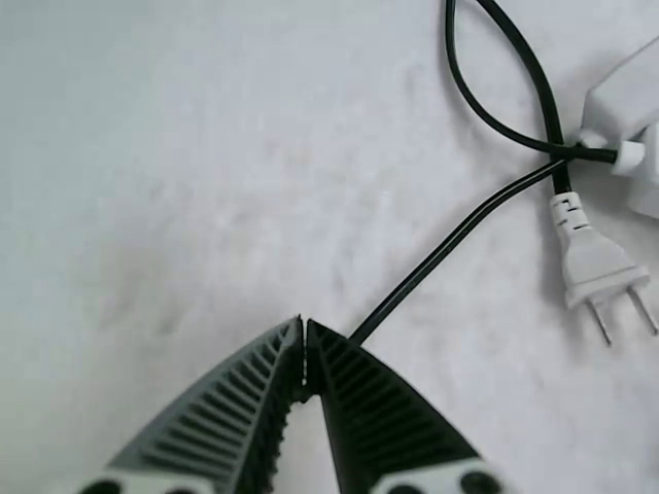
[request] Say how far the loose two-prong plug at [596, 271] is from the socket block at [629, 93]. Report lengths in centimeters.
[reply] 4.9
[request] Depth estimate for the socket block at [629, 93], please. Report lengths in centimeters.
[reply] 12.6
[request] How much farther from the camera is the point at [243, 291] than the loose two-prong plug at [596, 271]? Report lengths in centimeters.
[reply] 2.5
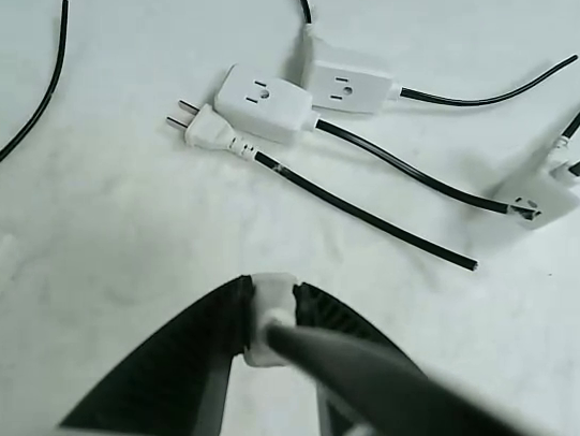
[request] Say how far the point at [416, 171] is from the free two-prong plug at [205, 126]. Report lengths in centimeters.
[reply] 12.1
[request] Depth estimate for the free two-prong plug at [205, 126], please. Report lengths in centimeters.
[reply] 25.9
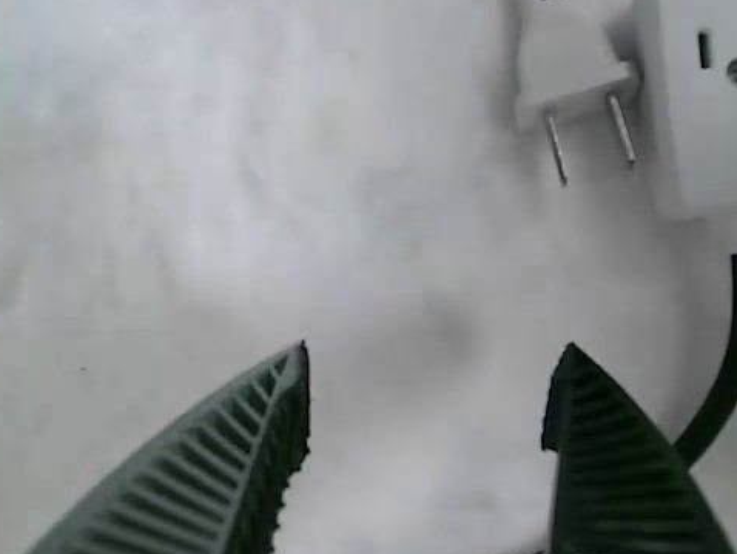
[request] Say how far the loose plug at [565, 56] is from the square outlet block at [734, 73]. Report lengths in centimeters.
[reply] 3.0
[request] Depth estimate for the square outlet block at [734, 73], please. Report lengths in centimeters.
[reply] 11.6
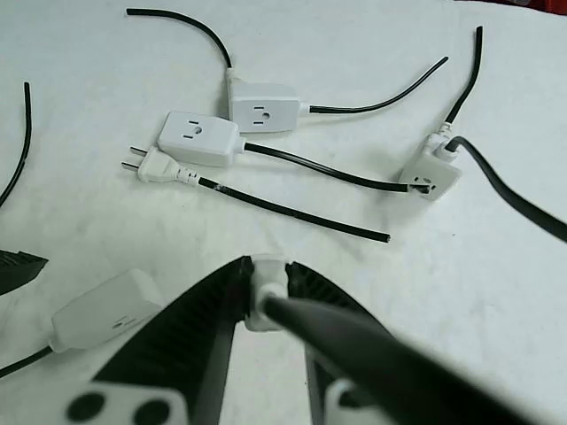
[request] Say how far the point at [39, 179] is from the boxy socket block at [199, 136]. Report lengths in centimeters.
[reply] 11.4
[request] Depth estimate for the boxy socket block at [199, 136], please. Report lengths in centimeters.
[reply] 26.5
